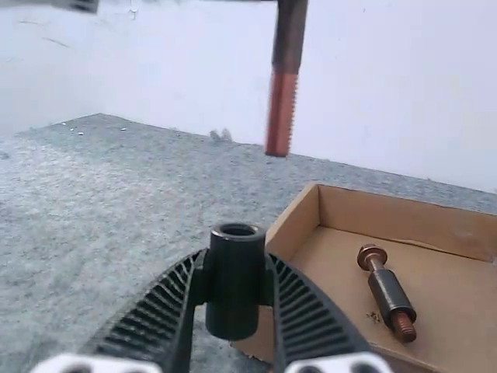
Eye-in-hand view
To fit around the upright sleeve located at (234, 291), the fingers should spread 1.9 centimetres.
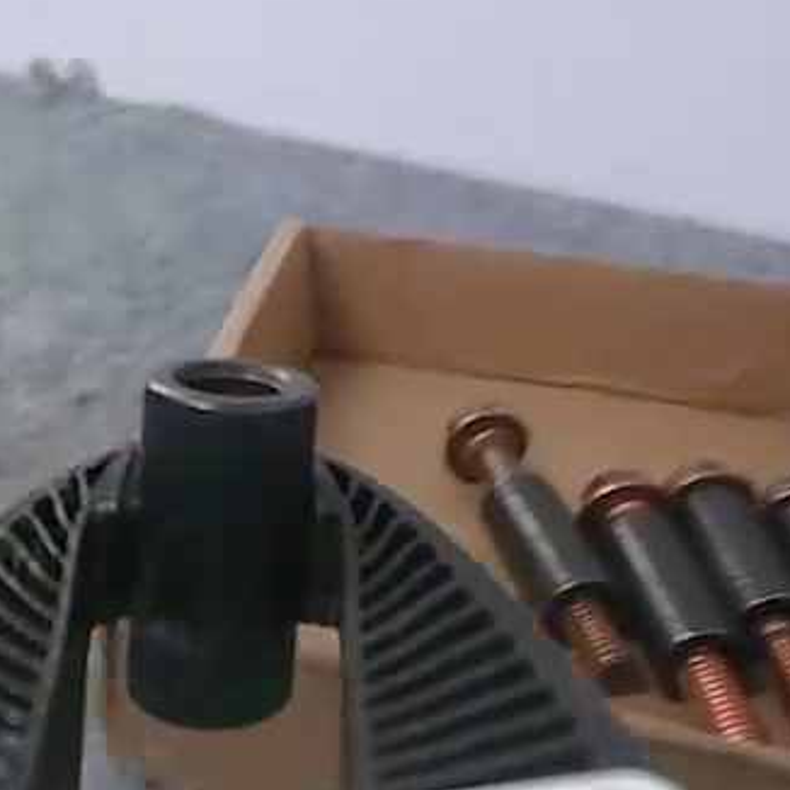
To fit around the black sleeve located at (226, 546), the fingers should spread 1.9 centimetres.
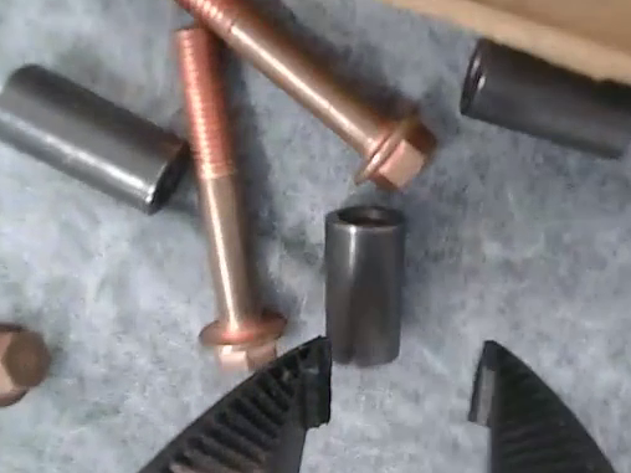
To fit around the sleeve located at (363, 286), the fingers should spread 1.7 centimetres.
